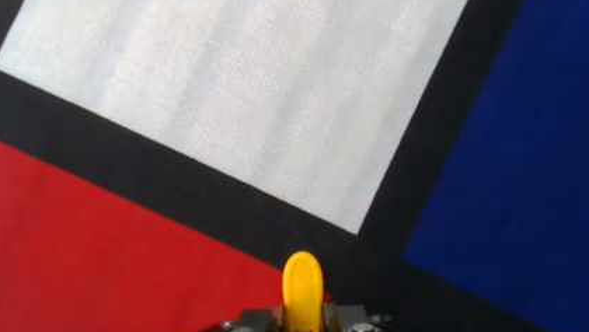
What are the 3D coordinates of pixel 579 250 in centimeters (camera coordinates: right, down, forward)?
(11.8, 3.5, 26.1)

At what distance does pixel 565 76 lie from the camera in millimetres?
258

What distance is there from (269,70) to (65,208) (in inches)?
4.04

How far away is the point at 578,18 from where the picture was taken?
25.6 centimetres

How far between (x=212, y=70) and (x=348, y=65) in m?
0.057

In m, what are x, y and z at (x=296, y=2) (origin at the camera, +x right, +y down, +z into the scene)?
(0.001, -0.068, 0.260)

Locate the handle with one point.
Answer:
(302, 293)

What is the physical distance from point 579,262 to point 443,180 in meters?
0.066

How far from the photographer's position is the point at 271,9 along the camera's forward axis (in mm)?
261

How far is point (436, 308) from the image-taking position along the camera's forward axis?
0.265 meters

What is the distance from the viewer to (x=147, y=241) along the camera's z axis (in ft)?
0.879

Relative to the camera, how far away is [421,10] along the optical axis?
10.17 inches

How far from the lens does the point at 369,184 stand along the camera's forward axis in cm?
26.3

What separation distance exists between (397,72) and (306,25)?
0.042 m

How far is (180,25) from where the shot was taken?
0.860ft
